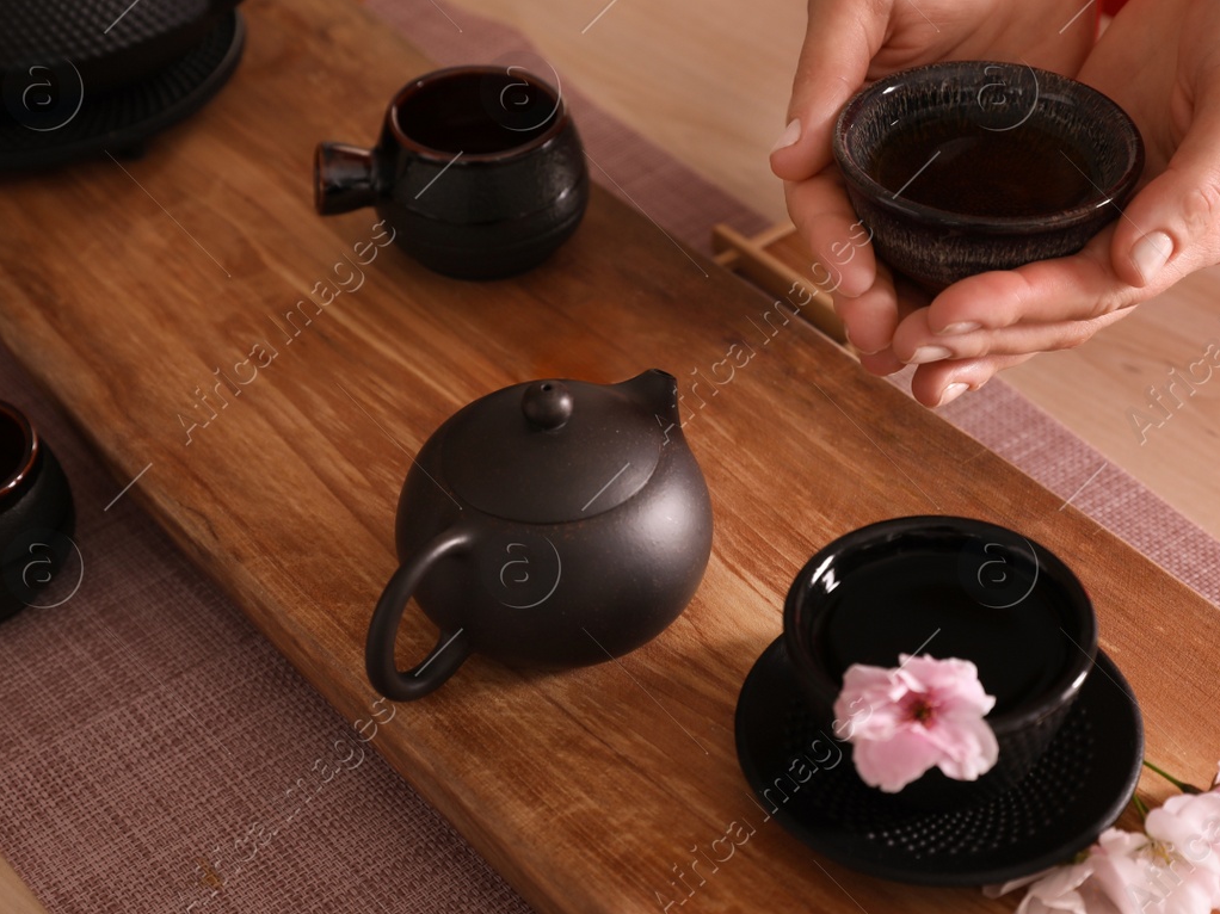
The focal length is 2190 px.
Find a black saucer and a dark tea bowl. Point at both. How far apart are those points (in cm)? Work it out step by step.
Black saucer: at (943, 835), depth ≈ 50.6 cm
Dark tea bowl: at (949, 619), depth ≈ 52.0 cm
Gap across the image ≈ 4.8 cm
Depth gap = 52.0 - 50.6 = 1.4 cm
Total distance = √(gap across the image² + depth gap²) = √(4.8² + 1.4²) = 5.0 cm
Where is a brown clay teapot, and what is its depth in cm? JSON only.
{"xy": [548, 530], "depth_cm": 52.9}
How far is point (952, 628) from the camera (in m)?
0.518
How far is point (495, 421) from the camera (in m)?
0.543
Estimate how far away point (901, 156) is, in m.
0.596
